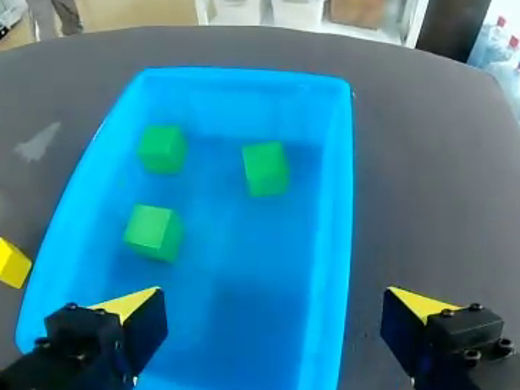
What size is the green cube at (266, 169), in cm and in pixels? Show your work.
Physical span ≈ 3.9 cm
Edges: (262, 142), (271, 195)
Span in pixels = √((271 - 262)² + (195 - 142)²) = 54 px
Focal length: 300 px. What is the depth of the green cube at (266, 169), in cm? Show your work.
Depth = focal length × physical span / span in pixels = 300 × 3.9 / 54 = 21.7 cm
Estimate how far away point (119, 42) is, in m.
0.381
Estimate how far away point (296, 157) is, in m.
0.251
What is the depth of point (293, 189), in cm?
23.5
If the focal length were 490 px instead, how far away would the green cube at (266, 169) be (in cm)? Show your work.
Depth = focal length × physical span / span in pixels = 490 × 3.9 / 54 = 35.4 cm
